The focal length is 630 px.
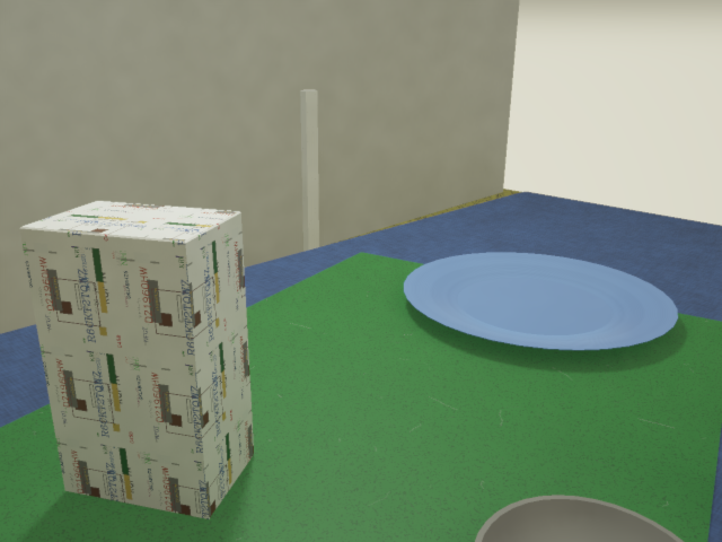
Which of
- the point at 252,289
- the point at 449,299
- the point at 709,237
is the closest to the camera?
the point at 449,299

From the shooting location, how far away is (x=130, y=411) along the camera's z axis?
340 mm

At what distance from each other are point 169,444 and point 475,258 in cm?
49.0

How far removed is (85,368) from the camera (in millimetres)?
338

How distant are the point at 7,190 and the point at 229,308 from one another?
2495 mm

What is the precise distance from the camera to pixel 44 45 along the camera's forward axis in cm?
243.6

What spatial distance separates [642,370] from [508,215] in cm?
53.1

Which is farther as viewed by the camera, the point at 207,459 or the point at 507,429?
the point at 507,429

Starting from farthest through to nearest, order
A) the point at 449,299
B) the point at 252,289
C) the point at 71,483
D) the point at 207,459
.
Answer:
the point at 252,289, the point at 449,299, the point at 71,483, the point at 207,459

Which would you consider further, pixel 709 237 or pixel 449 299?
pixel 709 237

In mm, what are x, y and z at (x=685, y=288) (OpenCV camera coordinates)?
(366, 20, 710)

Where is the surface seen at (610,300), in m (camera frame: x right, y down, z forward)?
(0.259, 0.031, 0.653)

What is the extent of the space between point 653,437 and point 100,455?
355mm

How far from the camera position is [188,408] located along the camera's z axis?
1.079ft

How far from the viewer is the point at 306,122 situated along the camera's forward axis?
2.48 meters

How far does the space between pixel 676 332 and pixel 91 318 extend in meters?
0.51

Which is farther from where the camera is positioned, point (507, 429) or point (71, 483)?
point (507, 429)

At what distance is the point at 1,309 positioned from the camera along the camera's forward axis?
2.54 meters

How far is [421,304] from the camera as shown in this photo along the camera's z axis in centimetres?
61.3

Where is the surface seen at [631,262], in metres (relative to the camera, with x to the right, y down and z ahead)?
(0.342, -0.011, 0.797)

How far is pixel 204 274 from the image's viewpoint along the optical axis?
0.32 meters

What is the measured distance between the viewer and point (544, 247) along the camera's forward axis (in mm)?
853

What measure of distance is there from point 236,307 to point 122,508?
5.17 inches
